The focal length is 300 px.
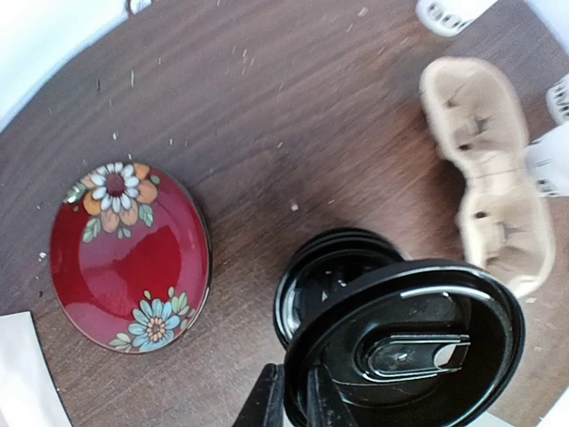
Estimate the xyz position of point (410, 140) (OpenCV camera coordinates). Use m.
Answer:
(0.107, -0.075, 0.251)

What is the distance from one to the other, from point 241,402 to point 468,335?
204 mm

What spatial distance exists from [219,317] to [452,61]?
297mm

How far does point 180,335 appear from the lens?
0.21 meters

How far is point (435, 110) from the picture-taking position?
208 millimetres

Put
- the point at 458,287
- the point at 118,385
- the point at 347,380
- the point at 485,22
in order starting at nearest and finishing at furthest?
the point at 458,287, the point at 347,380, the point at 118,385, the point at 485,22

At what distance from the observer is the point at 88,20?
240 mm

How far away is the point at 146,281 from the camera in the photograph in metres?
0.22

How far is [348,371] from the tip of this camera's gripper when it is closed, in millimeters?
23

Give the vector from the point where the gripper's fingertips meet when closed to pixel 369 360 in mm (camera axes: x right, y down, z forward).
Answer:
(27, -3, 6)

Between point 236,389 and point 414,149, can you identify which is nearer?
point 236,389

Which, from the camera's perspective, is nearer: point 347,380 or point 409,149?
point 347,380

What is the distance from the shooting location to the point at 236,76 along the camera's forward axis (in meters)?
0.25

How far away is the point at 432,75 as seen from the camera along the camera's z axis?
0.21m

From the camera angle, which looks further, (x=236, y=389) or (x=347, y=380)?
(x=236, y=389)

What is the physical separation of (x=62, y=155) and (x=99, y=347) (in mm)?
188

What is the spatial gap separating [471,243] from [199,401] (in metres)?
0.26

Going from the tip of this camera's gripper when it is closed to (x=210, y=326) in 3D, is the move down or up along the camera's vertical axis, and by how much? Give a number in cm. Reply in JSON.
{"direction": "down", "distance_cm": 3.2}

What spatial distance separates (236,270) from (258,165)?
0.286ft

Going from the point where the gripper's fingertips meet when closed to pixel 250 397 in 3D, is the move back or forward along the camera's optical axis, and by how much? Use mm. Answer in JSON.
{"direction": "back", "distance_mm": 22}

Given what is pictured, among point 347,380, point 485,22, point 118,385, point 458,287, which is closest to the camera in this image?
point 458,287

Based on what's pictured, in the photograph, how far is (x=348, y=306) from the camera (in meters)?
0.08

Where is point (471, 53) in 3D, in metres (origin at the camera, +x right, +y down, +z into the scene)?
(0.207, -0.195, 0.266)

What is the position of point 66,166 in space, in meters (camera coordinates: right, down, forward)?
(-0.220, -0.054, 0.231)

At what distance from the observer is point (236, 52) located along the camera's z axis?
0.814 ft

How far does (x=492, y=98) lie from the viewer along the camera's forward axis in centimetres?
22.6

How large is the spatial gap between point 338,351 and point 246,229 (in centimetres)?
15.3
